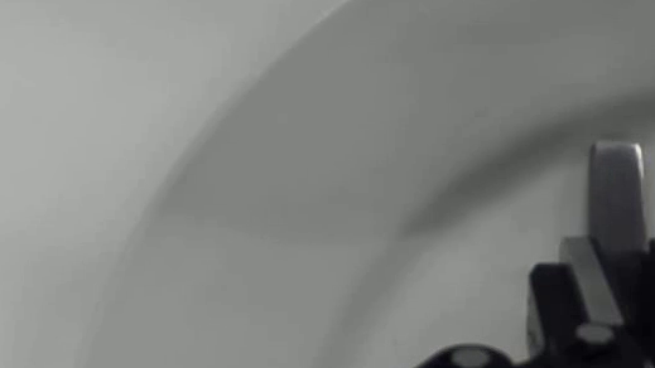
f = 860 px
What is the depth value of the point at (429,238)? about 17.2 centimeters
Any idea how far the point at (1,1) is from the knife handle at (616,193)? about 14.1 centimeters
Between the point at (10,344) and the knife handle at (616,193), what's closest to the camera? the knife handle at (616,193)
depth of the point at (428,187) about 16.9 centimeters
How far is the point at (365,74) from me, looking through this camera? about 16.5 centimeters
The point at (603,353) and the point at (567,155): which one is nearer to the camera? the point at (603,353)
